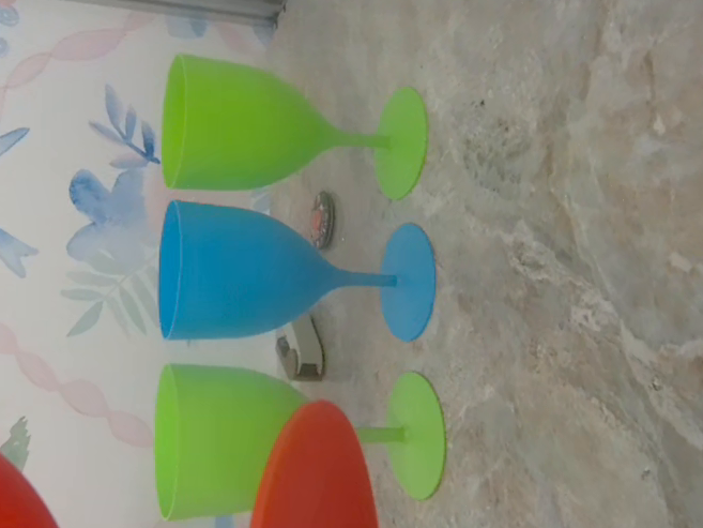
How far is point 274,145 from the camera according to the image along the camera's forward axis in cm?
45.5

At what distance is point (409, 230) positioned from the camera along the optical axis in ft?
1.655

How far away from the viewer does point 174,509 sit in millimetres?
397

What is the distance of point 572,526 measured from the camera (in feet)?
1.177

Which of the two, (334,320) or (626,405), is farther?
(334,320)

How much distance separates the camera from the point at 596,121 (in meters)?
0.353

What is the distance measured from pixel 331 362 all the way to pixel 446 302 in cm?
18.9

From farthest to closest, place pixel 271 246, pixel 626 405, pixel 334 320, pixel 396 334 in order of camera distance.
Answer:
pixel 334 320 → pixel 396 334 → pixel 271 246 → pixel 626 405

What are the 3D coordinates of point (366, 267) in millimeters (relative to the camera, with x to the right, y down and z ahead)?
(7, 2, 569)

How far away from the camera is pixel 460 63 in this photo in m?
0.457

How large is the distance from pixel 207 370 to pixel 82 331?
348 millimetres

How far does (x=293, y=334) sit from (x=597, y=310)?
0.339 metres

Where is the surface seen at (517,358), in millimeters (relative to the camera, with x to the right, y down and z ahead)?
(83, 46, 400)

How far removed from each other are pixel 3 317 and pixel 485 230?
1.644ft

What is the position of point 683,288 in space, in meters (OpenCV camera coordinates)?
(0.126, 0.008, 0.308)

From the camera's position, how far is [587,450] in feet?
1.159

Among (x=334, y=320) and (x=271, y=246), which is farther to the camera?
(x=334, y=320)

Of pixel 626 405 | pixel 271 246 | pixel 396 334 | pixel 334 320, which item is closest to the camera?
pixel 626 405

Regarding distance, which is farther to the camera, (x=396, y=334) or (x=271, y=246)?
(x=396, y=334)

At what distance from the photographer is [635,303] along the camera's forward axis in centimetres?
33.0

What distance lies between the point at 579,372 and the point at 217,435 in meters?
0.188

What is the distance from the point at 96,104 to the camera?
2.545 feet

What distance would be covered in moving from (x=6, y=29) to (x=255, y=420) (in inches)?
22.88
